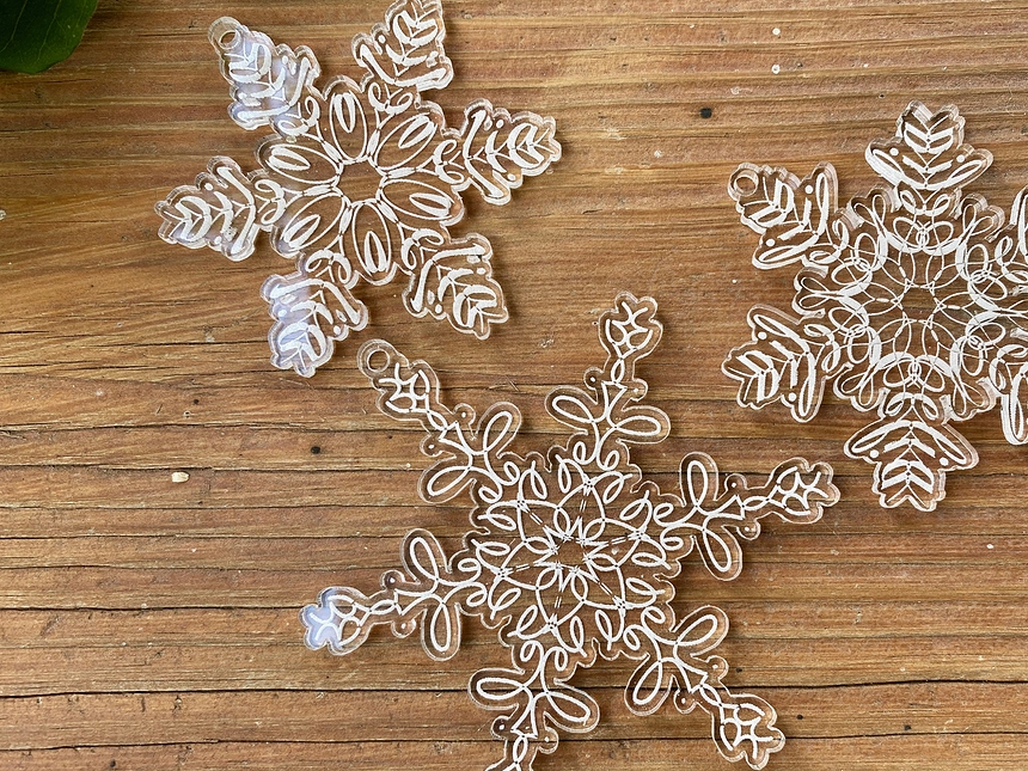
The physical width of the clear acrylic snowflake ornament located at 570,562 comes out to 9.2 cm.
